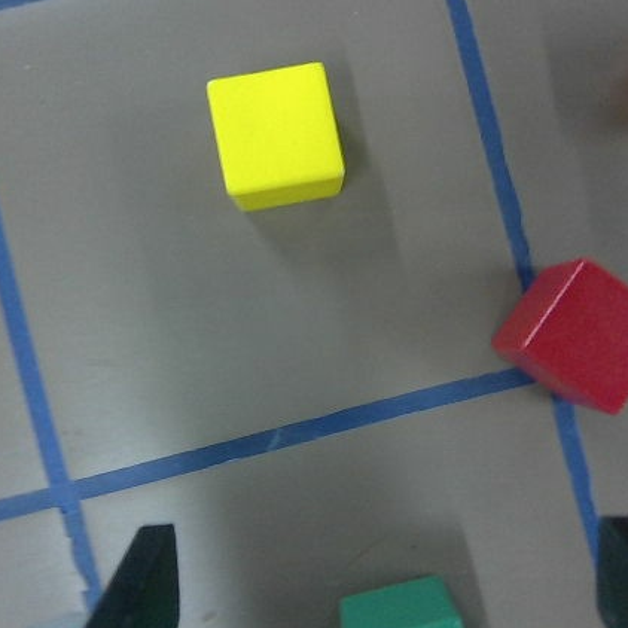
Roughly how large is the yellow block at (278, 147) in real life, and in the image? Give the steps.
Physical size ≈ 5.6 cm
Endpoints: (265, 72), (289, 203)
Apparent size = √((289 - 265)² + (203 - 72)²) = 133 px
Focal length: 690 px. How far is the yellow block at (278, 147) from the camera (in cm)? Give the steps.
Distance from the camera = focal length × physical size / apparent size = 690 × 5.6 / 133 = 29.1 cm
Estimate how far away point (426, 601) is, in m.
0.299
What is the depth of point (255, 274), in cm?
33.1
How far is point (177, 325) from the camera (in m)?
0.329
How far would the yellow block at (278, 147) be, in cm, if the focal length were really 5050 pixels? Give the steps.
Distance from the camera = focal length × physical size / apparent size = 5050 × 5.6 / 133 = 212.6 cm
